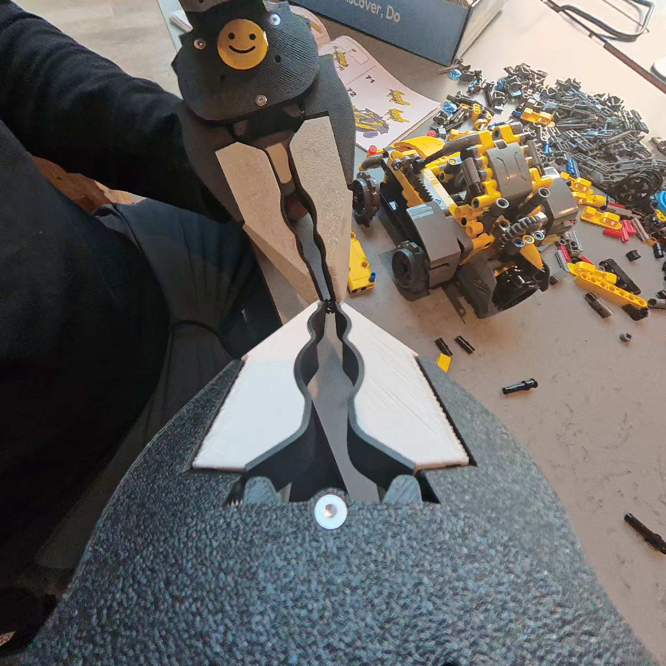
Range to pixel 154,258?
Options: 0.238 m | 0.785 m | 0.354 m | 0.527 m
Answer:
0.354 m
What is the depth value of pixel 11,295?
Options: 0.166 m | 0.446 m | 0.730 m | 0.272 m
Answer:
0.166 m
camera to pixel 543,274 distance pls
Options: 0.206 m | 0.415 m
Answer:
0.206 m
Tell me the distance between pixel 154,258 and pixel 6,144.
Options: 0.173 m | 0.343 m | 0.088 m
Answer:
0.173 m
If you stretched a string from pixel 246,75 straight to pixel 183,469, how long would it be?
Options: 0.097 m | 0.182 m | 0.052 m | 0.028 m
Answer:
0.182 m
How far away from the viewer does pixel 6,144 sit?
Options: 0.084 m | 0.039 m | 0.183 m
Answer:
0.183 m
